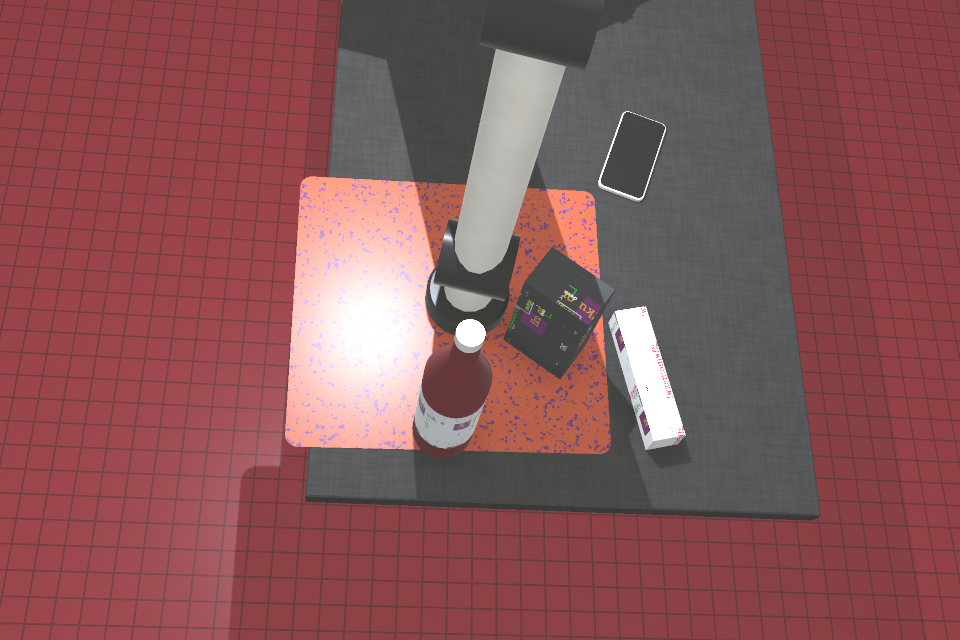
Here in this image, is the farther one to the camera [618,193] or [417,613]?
[417,613]

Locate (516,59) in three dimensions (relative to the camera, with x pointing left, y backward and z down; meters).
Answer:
(-0.031, -0.922, -0.222)

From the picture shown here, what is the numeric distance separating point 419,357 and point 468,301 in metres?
0.101

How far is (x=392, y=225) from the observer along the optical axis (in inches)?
58.02

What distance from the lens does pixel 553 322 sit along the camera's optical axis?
130.1 cm

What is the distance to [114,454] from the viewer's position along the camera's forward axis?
2.216 metres

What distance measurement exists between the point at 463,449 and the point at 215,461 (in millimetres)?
1040

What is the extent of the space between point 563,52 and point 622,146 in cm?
70.0

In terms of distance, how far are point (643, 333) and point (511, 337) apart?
173 millimetres

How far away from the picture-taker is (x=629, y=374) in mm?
1403

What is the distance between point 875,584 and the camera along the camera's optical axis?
2.307 metres

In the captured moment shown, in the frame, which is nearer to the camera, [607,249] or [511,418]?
[511,418]

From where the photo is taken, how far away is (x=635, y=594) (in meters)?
2.233

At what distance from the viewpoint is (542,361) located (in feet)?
4.596

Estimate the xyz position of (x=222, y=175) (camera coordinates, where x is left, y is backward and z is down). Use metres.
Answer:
(0.598, -2.517, -0.336)

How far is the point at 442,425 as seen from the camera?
1238 millimetres

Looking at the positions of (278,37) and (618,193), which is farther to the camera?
(278,37)
